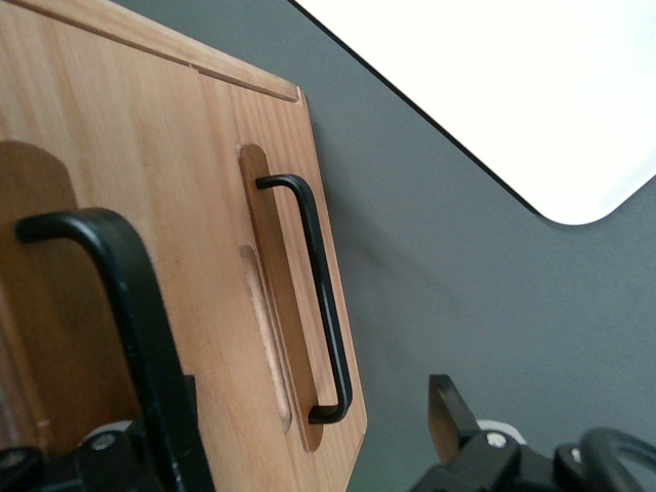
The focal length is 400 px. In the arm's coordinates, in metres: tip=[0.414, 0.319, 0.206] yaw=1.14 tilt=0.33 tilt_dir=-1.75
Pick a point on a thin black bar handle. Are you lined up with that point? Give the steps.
Thin black bar handle: at (322, 414)
Where the gripper would land: (399, 254)
Offset right in the picture ≈ -0.031 m
Offset up in the picture ≈ -0.084 m
Picture right, in the arm's axes = (cos(yaw), sin(yaw)) = (cos(1.14), sin(1.14)) = (0.418, 0.909)
Picture up, in the arm's axes = (-sin(yaw), cos(yaw)) = (-0.909, 0.418)
Move = offset right × picture right + offset up × picture up = -0.031 × (0.418, 0.909) + (-0.084) × (-0.909, 0.418) = (0.063, -0.063) m
Goal = tip + move = (0.414, 0.319) + (0.063, -0.063) = (0.477, 0.256) m
Length of the move = √(0.063² + (-0.063)²) = 0.089 m
Lined up (within 0.02 m)? 0.089 ≥ 0.02, so no
